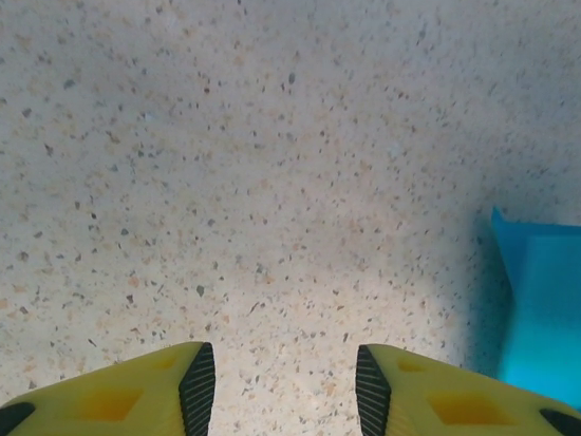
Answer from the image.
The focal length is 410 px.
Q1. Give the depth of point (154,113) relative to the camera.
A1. 16.8 cm

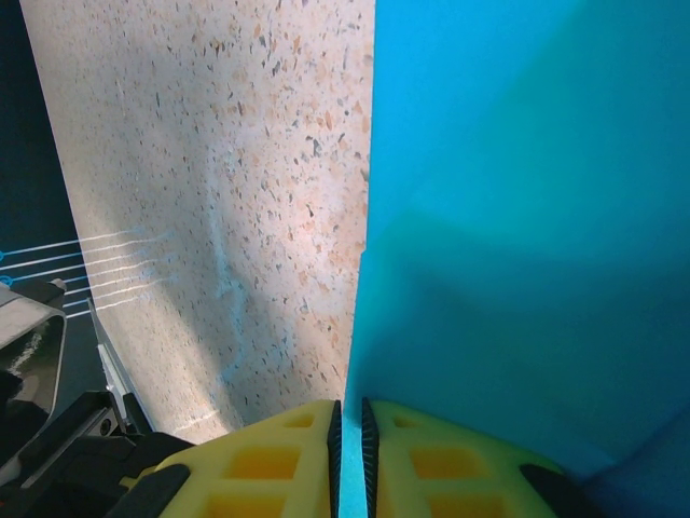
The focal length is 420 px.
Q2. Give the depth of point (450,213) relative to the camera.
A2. 6.7 cm

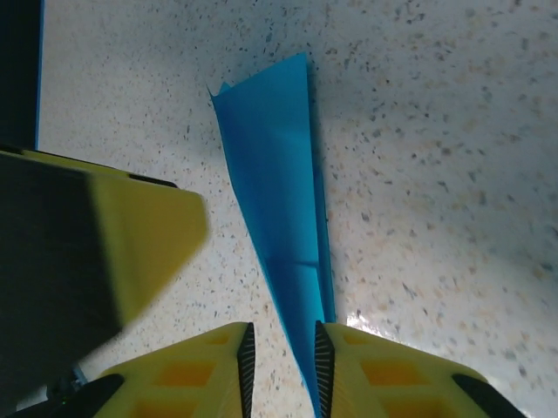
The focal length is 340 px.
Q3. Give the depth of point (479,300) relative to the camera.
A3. 11.7 cm

